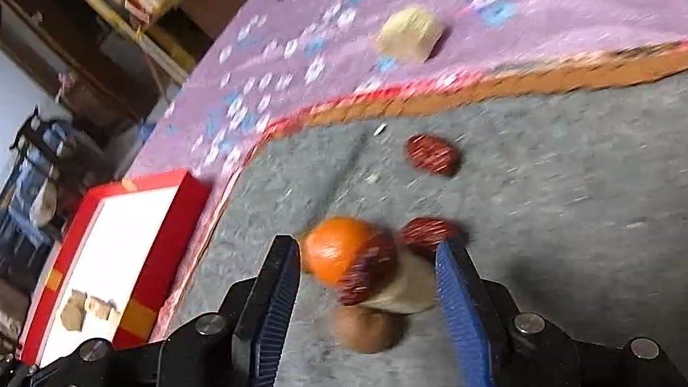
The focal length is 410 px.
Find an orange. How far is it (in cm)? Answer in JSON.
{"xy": [332, 243], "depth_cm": 17.6}
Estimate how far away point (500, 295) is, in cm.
9.0
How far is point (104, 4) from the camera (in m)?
1.972
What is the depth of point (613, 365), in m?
0.063
